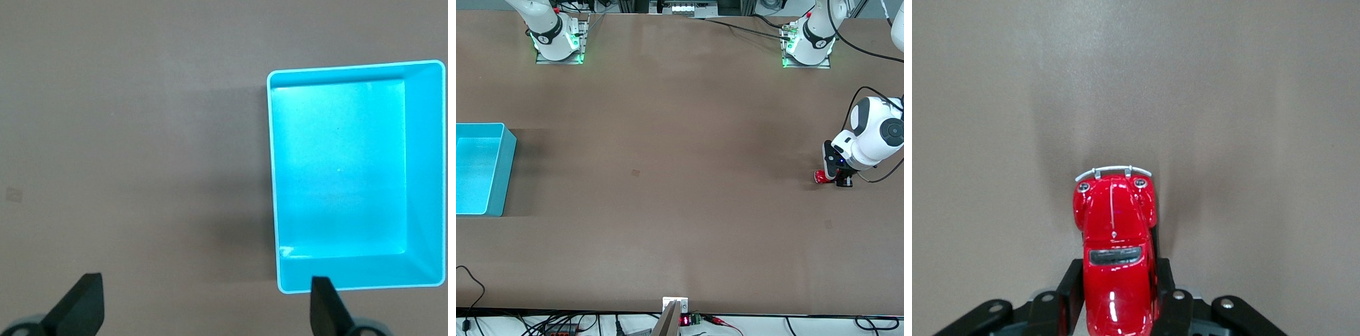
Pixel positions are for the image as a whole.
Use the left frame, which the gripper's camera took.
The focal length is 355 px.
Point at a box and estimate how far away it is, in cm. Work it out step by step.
Position in the image: (428, 172)
Edge pixels: (272, 182), (445, 172)
Apparent span = sqrt((445 - 272)^2 + (182 - 172)^2) = 173 px
Real span ≈ 25.6 cm
Distance from the camera = focal length * real span / apparent span = 355 * 25.6 / 173 = 52.5 cm
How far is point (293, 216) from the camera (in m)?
0.603
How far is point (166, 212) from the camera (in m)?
0.612
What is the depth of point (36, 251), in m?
0.628
